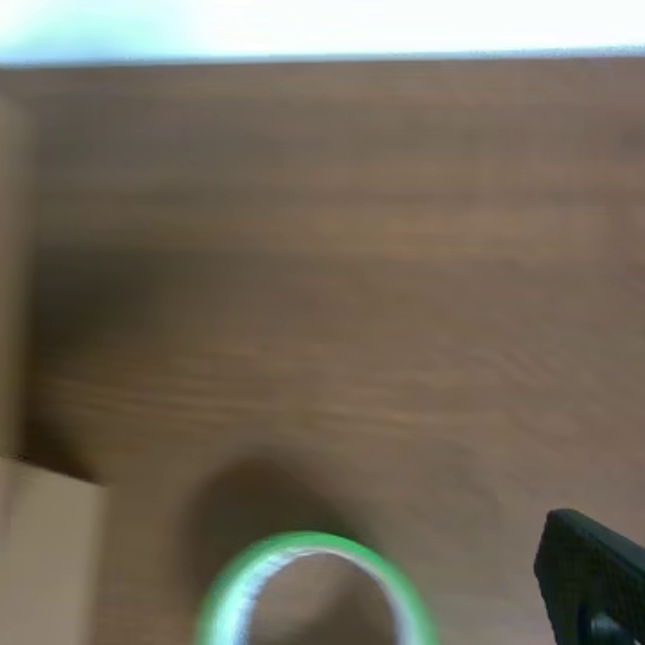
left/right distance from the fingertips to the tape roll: 12mm left
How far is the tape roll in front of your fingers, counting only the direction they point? 121mm
